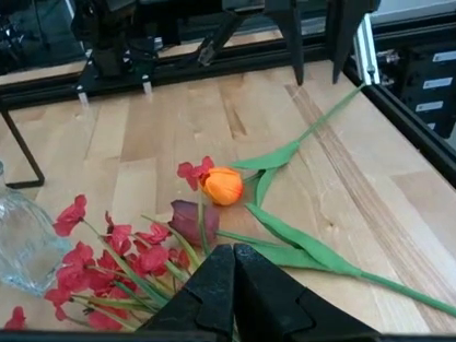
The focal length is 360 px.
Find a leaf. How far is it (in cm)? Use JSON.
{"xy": [291, 235], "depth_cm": 29.1}
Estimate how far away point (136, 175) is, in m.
0.414
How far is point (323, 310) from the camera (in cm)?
6.5
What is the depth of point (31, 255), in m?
0.289
